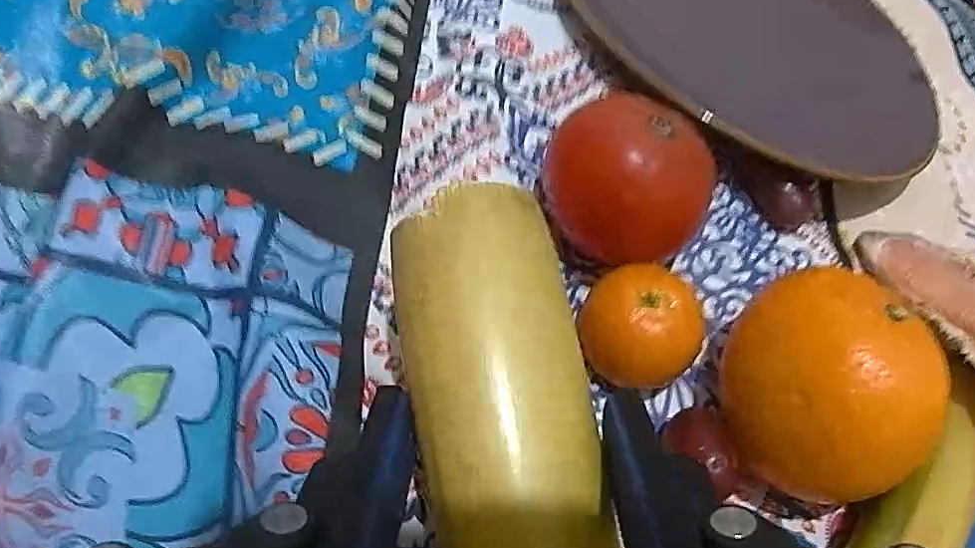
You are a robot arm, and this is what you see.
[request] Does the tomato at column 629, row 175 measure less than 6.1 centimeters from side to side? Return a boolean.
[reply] True
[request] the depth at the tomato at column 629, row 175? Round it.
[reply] Around 16 centimeters.
